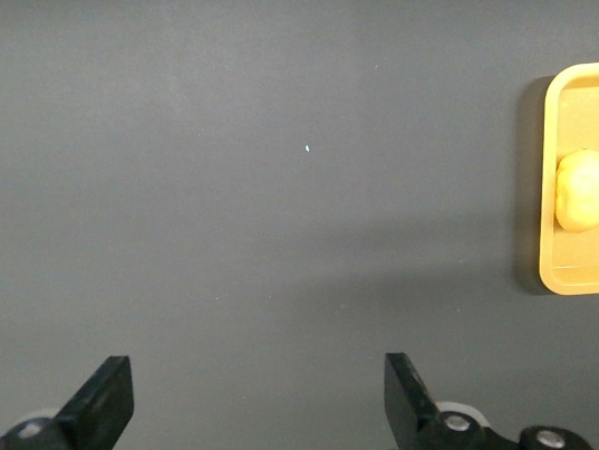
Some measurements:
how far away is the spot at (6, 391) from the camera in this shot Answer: Roughly 57.8 cm.
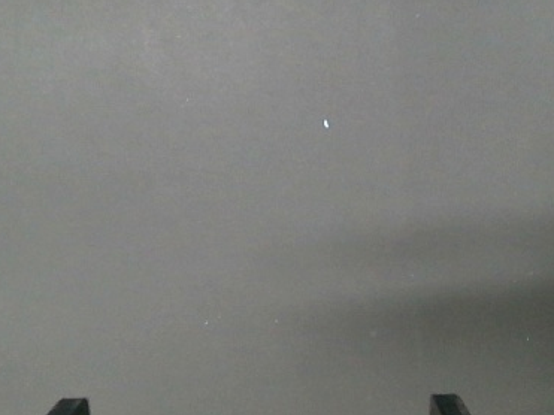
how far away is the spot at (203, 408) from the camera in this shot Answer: Roughly 57.3 cm.
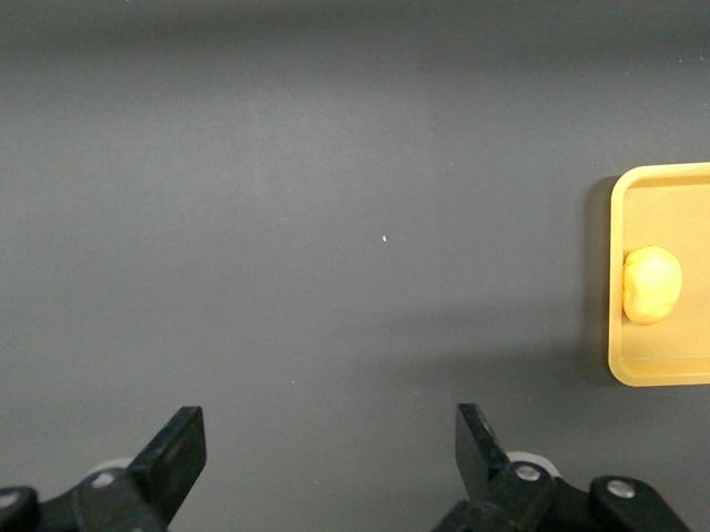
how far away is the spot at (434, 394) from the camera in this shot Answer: Roughly 55.6 cm.
